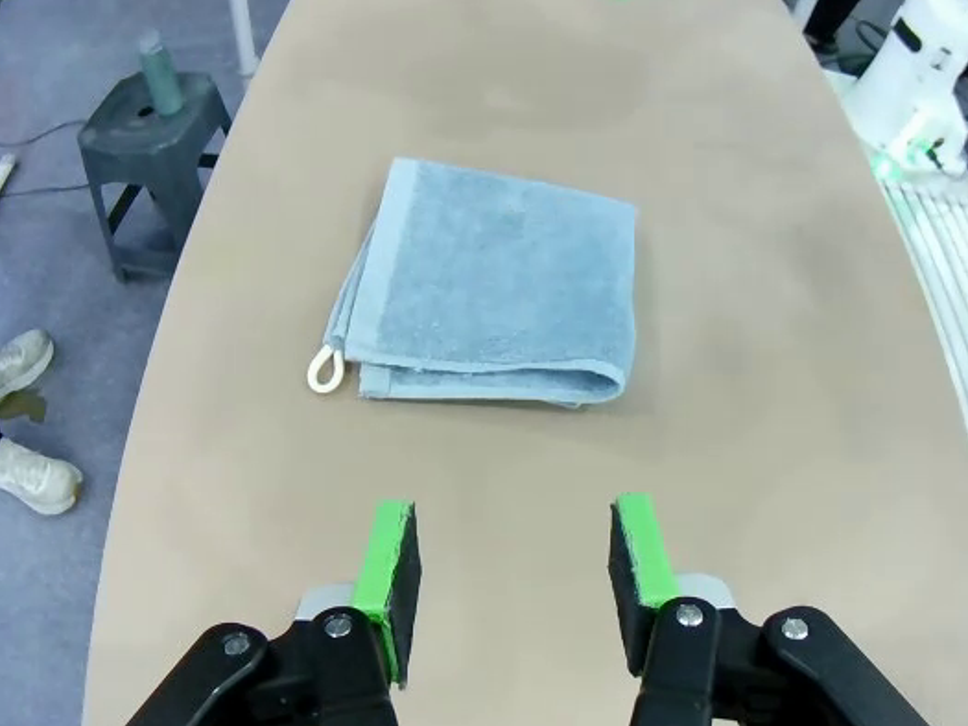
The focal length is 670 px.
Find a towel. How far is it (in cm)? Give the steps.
Pixel: (485, 290)
Edges: (348, 276), (631, 289)
Span in pixels = √((631 − 348)² + (289 − 276)²) = 283 px
Physical span ≈ 19.4 cm
Distance from the camera = focal length × physical span / span in pixels = 670 × 19.4 / 283 = 45.9 cm
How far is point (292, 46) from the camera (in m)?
0.581
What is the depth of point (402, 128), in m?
0.528
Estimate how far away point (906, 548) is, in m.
0.386
